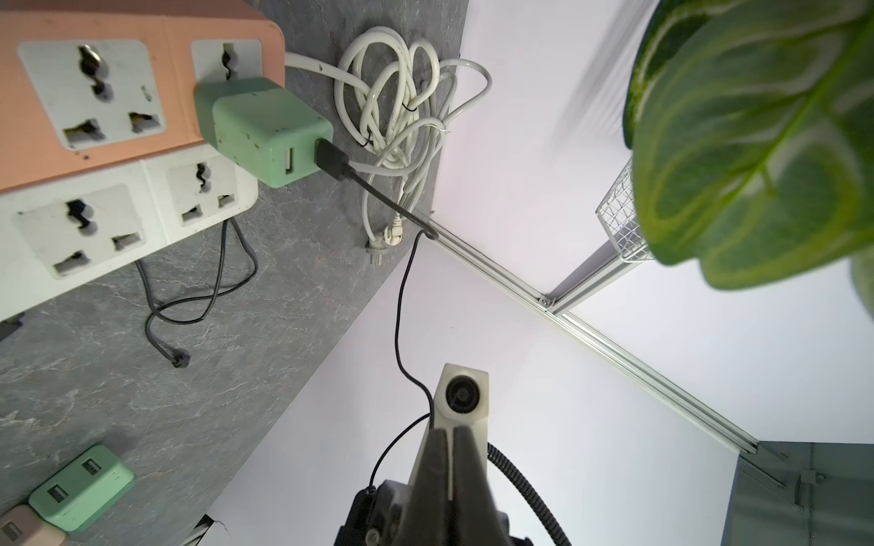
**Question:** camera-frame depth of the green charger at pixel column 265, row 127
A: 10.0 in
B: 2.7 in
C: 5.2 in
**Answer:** C

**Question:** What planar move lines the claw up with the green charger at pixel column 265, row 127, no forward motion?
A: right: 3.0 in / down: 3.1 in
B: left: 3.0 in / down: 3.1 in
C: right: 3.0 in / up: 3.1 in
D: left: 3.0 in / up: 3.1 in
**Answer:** D

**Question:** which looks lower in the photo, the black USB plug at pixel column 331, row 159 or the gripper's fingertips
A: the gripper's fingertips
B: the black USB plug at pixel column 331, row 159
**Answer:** A

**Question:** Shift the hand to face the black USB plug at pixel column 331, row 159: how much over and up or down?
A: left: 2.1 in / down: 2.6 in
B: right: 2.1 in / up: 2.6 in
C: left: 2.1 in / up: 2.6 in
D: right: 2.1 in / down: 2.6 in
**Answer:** C

